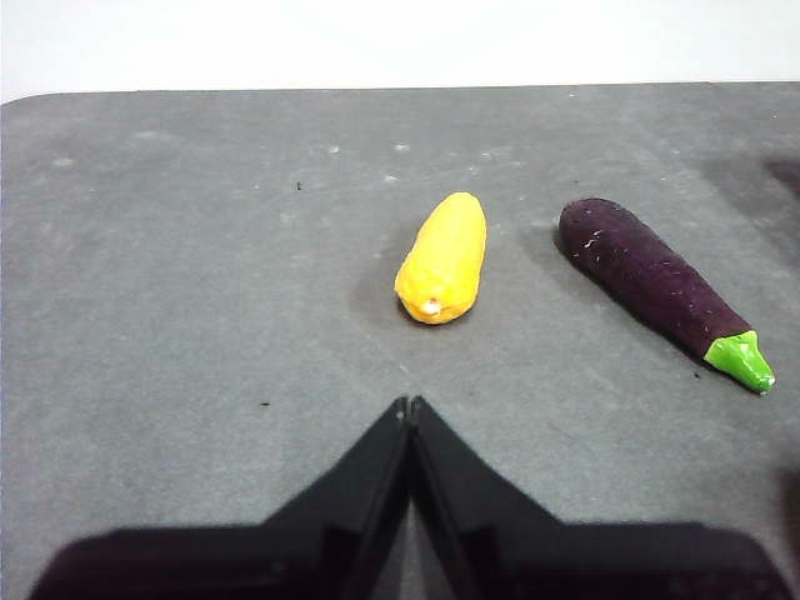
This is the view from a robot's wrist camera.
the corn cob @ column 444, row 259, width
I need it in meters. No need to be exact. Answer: 0.04
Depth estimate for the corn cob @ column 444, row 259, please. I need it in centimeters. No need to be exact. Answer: 31
